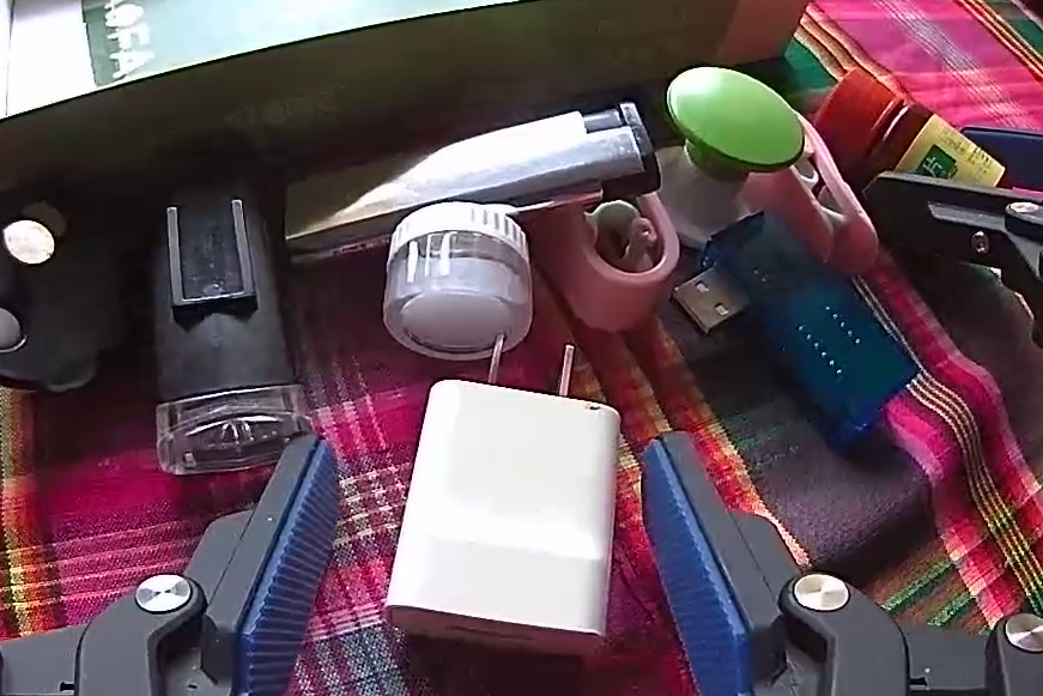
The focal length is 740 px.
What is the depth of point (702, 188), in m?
0.17
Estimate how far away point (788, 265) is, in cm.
15.3
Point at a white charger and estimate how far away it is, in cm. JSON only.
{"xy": [505, 519], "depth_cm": 10.6}
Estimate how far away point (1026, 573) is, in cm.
12.4
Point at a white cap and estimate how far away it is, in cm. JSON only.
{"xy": [456, 272], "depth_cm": 12.9}
